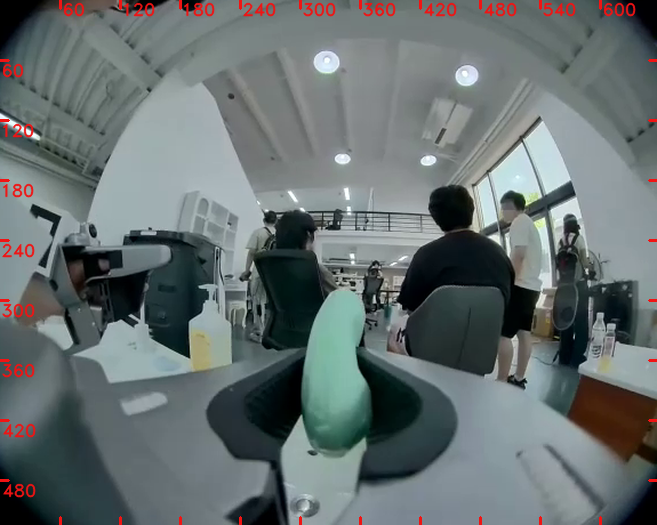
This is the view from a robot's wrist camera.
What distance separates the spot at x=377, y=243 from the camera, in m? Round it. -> around 6.1 m
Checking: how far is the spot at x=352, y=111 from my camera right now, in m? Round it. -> around 3.9 m
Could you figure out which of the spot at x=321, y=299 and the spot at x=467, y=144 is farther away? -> the spot at x=467, y=144
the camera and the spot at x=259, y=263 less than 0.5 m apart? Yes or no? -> no
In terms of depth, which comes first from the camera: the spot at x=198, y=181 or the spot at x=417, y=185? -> the spot at x=198, y=181
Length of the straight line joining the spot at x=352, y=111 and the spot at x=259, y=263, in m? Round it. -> around 5.4 m
